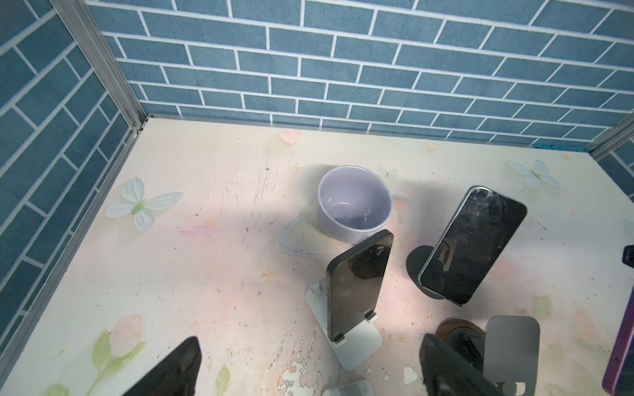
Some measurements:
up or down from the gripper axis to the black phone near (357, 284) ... Down.
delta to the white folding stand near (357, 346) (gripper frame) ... Right: 2.7 inches, down: 7.6 inches, forward: 5.3 inches.
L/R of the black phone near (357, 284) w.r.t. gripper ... Right.
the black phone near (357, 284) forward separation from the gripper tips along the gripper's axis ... 4.1 inches.
